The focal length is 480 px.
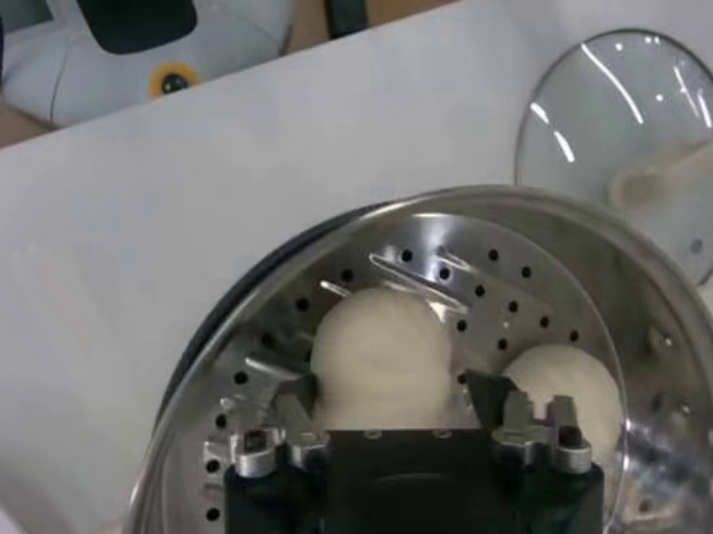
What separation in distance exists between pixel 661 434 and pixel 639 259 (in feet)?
0.416

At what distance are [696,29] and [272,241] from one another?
0.502 meters

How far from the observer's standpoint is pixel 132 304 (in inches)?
14.45

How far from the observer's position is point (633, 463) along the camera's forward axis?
290 millimetres

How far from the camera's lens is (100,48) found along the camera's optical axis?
0.817 m

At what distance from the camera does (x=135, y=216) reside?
0.367 metres

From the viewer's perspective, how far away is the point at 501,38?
1.456ft

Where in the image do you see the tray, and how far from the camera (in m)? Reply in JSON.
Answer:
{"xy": [516, 276], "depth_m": 0.279}

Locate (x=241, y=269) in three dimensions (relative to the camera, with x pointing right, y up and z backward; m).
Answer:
(-0.092, -0.002, -0.387)

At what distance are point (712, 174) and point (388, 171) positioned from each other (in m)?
0.365

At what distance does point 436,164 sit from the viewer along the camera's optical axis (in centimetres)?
42.9

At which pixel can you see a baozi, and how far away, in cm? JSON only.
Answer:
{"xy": [382, 341], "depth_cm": 23.2}

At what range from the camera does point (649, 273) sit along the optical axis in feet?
0.735

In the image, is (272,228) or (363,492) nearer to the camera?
(363,492)

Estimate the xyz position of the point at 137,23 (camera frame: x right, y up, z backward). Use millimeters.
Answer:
(-373, 414, -830)

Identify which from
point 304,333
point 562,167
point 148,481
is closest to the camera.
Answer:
point 148,481

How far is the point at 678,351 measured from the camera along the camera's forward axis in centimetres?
24.9

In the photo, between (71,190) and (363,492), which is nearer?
(363,492)

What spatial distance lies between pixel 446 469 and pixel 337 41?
1.197 feet
